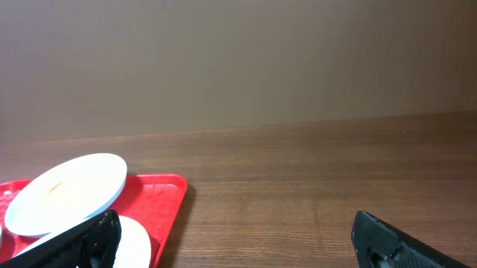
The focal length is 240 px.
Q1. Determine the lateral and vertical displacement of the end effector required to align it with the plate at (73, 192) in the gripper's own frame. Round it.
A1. Move 29 cm left and 20 cm down.

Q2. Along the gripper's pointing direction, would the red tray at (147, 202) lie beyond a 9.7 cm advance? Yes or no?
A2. yes

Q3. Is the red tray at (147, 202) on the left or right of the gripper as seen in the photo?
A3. Left!

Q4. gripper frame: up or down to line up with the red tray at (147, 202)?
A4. Move the gripper down.

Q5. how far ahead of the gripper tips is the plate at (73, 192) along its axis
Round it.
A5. 27 cm from the fingertips.

